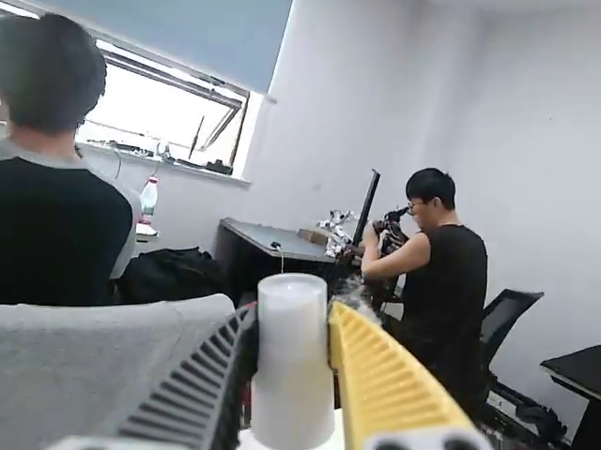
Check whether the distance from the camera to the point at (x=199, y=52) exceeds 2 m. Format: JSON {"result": true}
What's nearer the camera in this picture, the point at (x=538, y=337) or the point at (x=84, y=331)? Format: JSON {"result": "point at (x=84, y=331)"}
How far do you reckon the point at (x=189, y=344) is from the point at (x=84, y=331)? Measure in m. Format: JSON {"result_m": 0.13}
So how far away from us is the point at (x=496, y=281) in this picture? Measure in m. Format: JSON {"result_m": 3.13}
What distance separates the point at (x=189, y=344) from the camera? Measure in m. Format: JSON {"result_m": 0.53}
